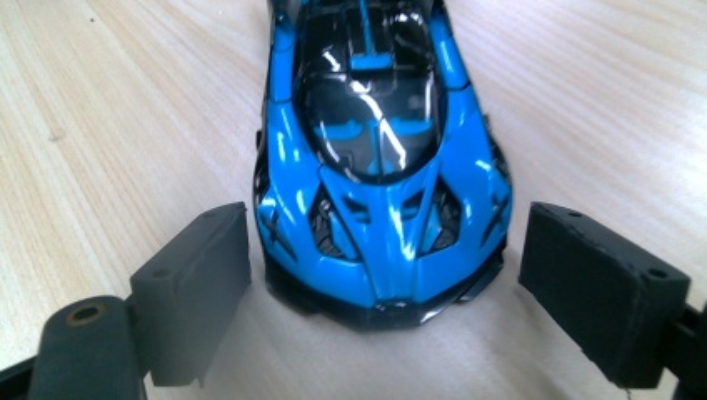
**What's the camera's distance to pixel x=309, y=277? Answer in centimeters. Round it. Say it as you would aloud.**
nine centimetres

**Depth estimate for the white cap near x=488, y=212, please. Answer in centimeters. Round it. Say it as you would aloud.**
not visible

